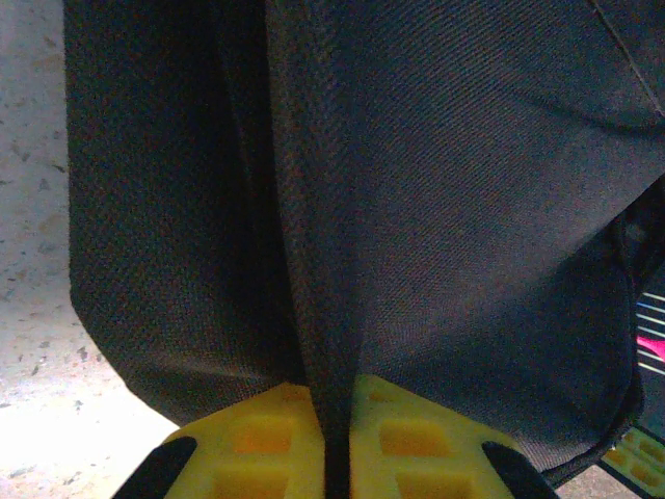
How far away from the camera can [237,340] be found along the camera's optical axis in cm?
9.1

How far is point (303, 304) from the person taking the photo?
0.245 ft

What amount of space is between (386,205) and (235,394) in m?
0.063

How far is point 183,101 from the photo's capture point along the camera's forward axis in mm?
81

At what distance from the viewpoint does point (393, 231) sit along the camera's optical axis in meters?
0.116

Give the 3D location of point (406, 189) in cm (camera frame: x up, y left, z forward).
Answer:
(1.7, -2.1, 11.4)

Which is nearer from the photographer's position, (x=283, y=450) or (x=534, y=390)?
(x=283, y=450)

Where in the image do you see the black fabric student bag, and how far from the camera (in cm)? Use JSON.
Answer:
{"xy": [436, 187], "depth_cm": 11.8}

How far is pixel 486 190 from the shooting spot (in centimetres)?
12.7

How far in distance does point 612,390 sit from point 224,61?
0.697 ft

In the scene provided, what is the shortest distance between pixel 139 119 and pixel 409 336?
0.315 feet

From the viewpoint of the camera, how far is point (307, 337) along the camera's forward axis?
7.5 cm

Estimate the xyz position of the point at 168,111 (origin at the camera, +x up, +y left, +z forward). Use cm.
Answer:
(2.7, 3.3, 8.0)

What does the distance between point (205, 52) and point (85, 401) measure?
0.295 ft

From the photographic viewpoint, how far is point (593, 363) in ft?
0.613

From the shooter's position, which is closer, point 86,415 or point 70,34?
point 70,34

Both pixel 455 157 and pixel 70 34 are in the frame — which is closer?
pixel 70 34

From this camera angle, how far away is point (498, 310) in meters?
0.153
